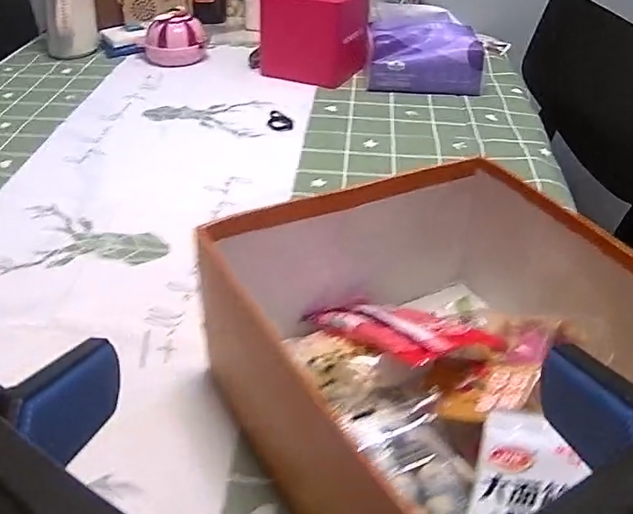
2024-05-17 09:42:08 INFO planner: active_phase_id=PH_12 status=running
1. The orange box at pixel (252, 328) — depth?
The orange box at pixel (252, 328) sits about 32.4 centimetres away.
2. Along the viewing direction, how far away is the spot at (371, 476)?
Around 24.4 centimetres.
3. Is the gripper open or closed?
The gripper is open.
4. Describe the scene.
An open box with an orange-brown rim holds several colourful packets on a table. The table has a green checked cloth and a white runner with deer designs, with a red box, a purple package and a pink round container towards the back. Dark chairs stand on the far side and at the right.
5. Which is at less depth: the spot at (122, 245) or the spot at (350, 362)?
The spot at (350, 362) is nearer.
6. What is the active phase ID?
PH_12
